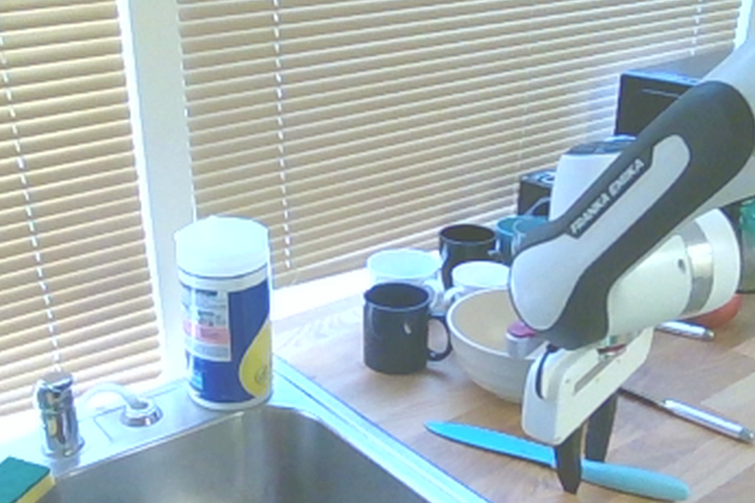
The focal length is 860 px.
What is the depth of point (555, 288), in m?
0.63
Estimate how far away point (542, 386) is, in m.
0.76
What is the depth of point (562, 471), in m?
0.84
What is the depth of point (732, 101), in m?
0.50
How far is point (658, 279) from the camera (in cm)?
63.7
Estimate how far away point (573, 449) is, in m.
0.82
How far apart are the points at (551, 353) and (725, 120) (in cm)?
29.9
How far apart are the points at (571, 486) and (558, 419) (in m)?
0.13
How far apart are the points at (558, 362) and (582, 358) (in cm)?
2.6
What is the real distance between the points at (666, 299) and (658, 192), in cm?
13.7
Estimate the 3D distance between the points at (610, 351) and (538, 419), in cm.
9.4
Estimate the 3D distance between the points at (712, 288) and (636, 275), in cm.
6.9
